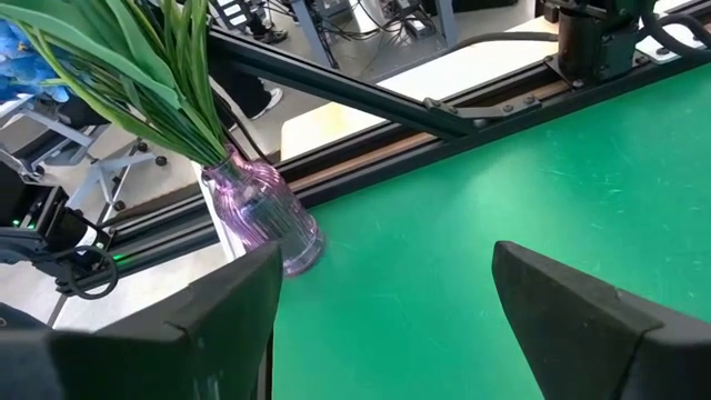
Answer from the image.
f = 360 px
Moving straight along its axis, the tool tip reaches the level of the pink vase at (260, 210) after 17.5 centimetres.
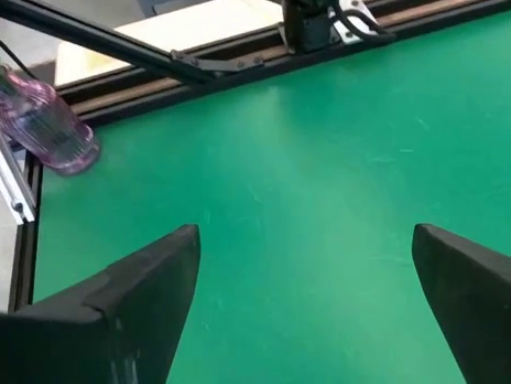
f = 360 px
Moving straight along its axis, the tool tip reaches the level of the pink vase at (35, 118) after 26.0 centimetres.
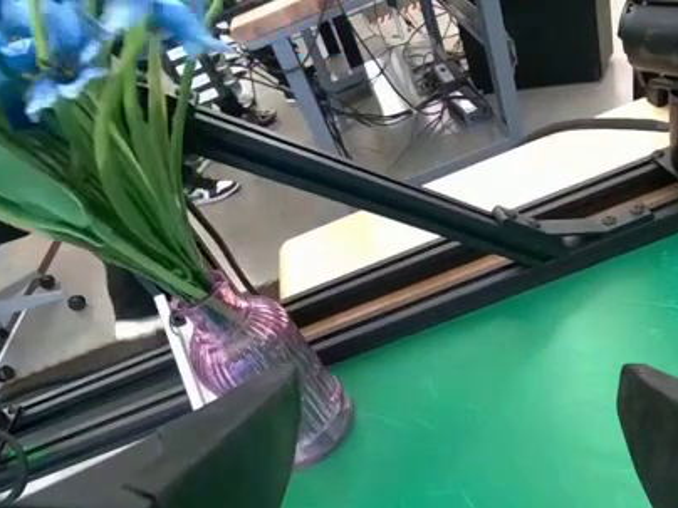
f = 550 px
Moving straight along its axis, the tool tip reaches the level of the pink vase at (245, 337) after 17.6 centimetres.
